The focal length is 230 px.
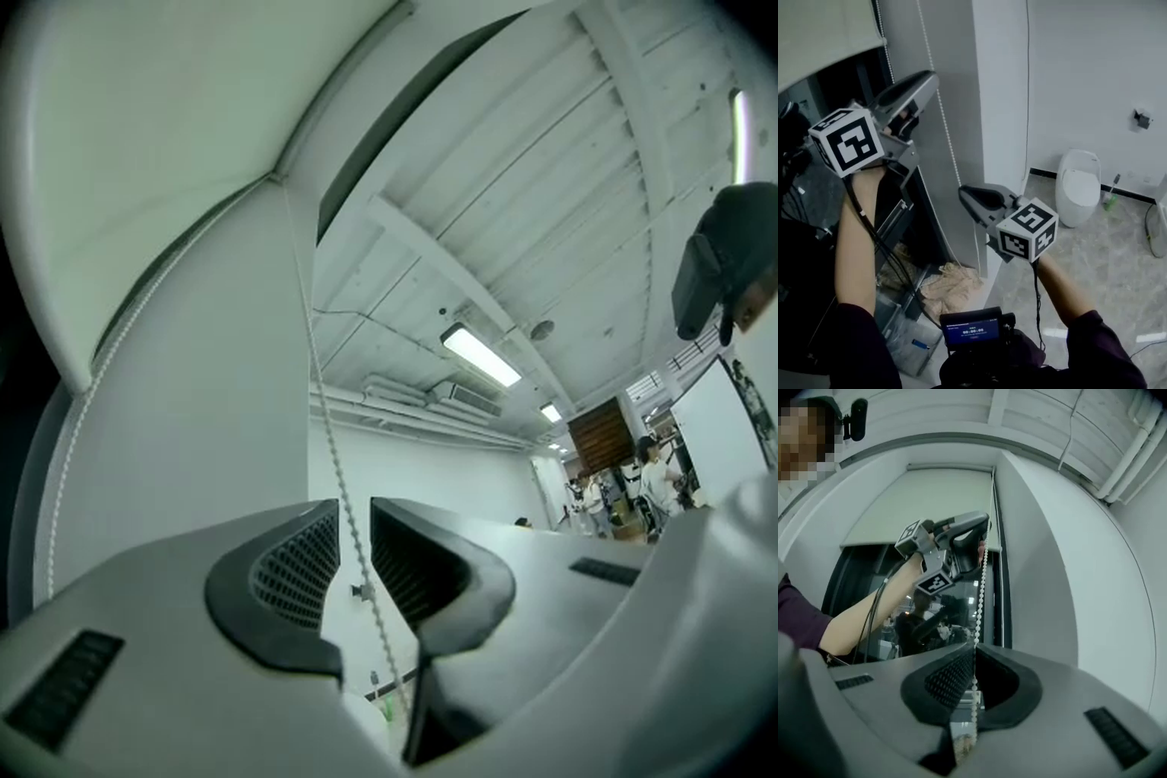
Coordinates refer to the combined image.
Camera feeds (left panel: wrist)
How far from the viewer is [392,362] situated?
212.9cm

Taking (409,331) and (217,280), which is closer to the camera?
(217,280)

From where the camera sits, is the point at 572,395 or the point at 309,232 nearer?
the point at 309,232

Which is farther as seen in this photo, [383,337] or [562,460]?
[562,460]

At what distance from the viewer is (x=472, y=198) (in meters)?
1.025

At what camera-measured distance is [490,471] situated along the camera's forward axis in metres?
3.657

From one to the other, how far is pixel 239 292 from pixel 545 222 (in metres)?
1.789

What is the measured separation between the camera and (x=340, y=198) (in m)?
0.900

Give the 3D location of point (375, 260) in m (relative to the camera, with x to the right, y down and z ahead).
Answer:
(-0.074, -0.772, 1.269)

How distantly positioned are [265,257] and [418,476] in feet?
8.782

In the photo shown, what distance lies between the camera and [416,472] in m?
2.634

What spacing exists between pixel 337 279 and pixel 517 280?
1.302 metres

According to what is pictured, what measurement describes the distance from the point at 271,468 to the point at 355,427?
7.315 feet

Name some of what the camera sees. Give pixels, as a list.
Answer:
- chain [342, 490]

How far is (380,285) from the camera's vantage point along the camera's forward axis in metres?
1.423

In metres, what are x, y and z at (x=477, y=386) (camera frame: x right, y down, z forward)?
(1.108, -0.028, 2.802)

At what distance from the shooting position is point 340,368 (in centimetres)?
205.8

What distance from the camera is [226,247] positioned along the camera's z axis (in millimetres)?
286
